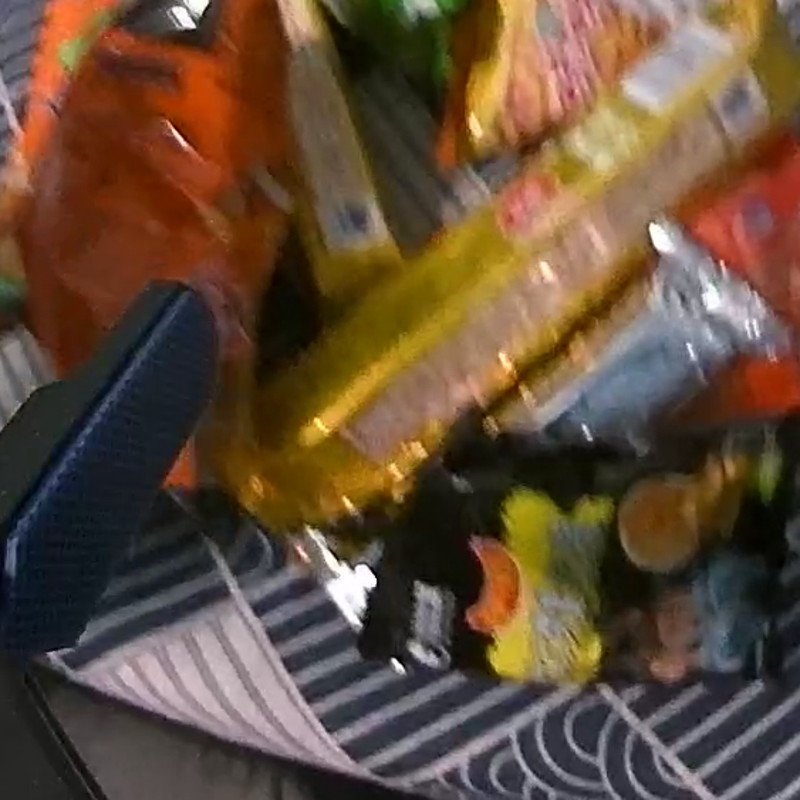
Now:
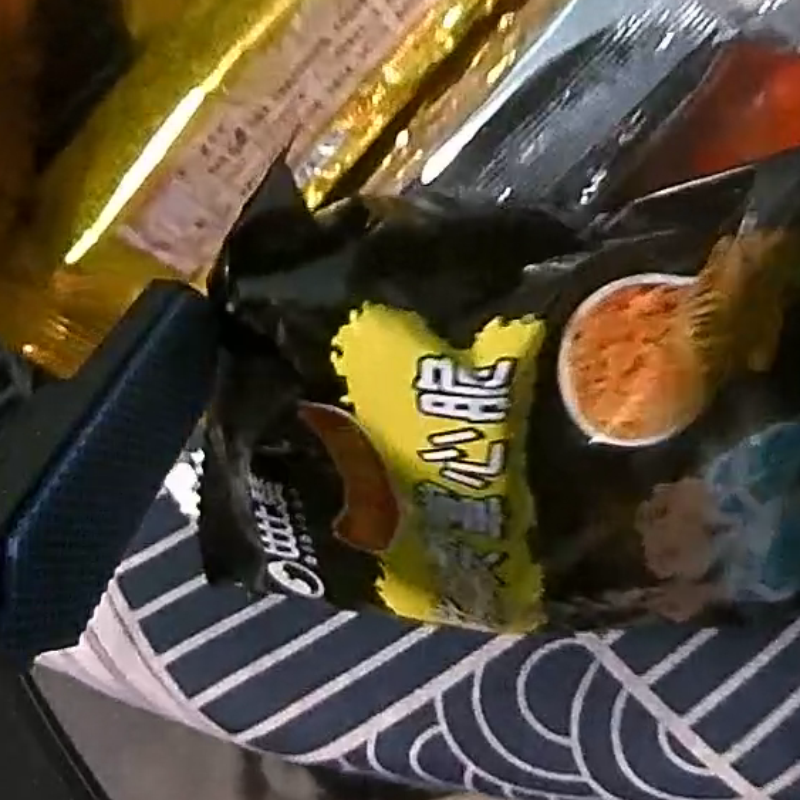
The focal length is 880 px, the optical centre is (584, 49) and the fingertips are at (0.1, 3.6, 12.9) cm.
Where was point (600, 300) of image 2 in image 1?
[642, 491]
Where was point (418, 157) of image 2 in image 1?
[537, 405]
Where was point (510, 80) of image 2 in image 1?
[597, 365]
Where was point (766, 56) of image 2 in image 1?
[747, 358]
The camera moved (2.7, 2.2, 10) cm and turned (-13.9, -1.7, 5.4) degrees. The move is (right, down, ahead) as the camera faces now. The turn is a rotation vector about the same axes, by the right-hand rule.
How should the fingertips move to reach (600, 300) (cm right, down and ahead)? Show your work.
In image 1: (642, 491)
Lens distortion: too large to triangulate
Estimated depth ≈ 10.5 cm
Right of the camera = (x - centre x) · depth / focal length = (600 - 584) · 10.5 / 880 = 0.2 cm
Down from the camera = (y - centre y) · depth / focal length = (300 - 49) · 10.5 / 880 = 3.0 cm
Offset = (right, down, depth) - fingertips = (0.2, 3.0, 10.5) - (0.1, 3.6, 12.9) = (0.1, -0.6, -2.4) cm
Between the fingers? maybe
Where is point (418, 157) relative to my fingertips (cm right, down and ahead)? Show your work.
In image 1: (537, 405)
Lens distortion: large, but it mostly cancels out here
Without the rotation = (537, 405) rotated by (13.9, 1.7, -5.4) degrees = (587, 176)
Disparity in x = 587 - 418 = 169 px
Pixels from centre = 587 - 584 = 3 px
Depth = (focal length · move right - pixels from centre · move ahead) / disparity = (880 · 2.7 - 3 · 10) / 169 = (2376 - 30) / 169 = 2346 / 169 = 13.9 cm
Right of the camera = (x - centre x) · depth / focal length = (418 - 584) · 13.9 / 880 = -2.6 cm
Down from the camera = (y - centre y) · depth / focal length = (157 - 49) · 13.9 / 880 = 1.7 cm
Offset = (right, down, depth) - fingertips = (-2.6, 1.7, 13.9) - (0.1, 3.6, 12.9) = (-2.7, -1.9, 1.0) cm
Between the fingers? maybe
